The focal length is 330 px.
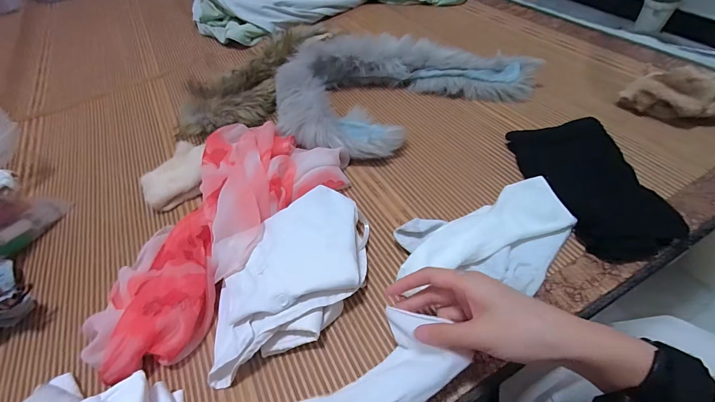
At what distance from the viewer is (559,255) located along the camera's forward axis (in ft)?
1.268

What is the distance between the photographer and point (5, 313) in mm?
389

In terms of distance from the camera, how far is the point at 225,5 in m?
0.855

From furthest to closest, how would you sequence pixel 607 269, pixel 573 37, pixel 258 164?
pixel 573 37
pixel 258 164
pixel 607 269

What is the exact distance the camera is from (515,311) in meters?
0.252

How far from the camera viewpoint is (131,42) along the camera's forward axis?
0.908 metres

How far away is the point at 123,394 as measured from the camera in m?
0.290

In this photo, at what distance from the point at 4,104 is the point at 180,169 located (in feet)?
1.852

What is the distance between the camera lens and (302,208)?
0.417 m

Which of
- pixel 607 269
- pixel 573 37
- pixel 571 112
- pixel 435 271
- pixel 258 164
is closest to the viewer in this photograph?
pixel 435 271

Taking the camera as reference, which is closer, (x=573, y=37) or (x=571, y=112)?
(x=571, y=112)

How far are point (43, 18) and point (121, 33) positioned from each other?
313mm

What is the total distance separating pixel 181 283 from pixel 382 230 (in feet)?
0.819

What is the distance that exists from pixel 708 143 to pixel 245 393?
702 millimetres

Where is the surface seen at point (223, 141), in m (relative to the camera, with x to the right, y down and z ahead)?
(-0.224, -0.100, 0.546)

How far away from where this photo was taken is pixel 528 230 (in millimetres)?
384

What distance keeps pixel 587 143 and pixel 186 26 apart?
1.030 metres

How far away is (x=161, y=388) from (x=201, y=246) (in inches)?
5.80

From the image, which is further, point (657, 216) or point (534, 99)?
point (534, 99)

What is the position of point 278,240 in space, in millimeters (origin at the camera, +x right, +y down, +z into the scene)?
(-93, 46, 385)

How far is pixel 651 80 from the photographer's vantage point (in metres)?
0.492

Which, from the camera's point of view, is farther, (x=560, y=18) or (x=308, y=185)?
(x=560, y=18)

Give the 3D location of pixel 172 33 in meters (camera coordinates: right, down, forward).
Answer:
(-0.521, -0.472, 0.920)
